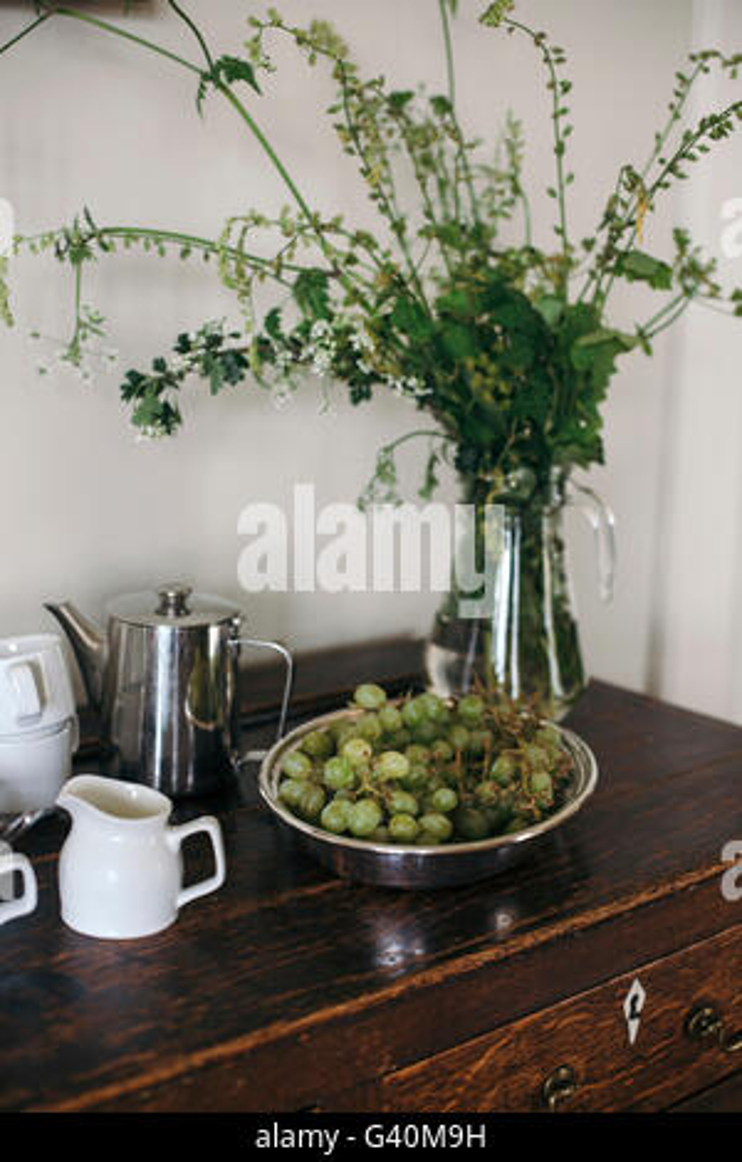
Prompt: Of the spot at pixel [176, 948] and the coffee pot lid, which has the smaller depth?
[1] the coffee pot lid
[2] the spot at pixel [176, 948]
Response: 2

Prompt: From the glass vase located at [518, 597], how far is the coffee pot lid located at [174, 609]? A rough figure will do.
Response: 1 foot.

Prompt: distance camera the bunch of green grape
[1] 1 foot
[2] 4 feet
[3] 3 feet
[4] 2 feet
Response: 2

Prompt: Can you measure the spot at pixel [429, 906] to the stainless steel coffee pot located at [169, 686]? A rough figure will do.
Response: 1 foot.

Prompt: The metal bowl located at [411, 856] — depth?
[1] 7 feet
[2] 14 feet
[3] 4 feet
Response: 3

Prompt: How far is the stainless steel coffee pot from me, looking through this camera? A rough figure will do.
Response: 4 feet.

